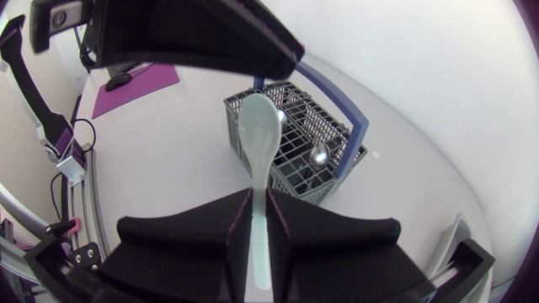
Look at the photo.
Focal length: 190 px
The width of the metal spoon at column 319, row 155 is 0.03 m.
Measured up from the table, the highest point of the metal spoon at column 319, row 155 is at 0.14 m.
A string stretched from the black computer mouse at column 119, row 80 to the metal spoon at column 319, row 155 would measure 0.73 m.
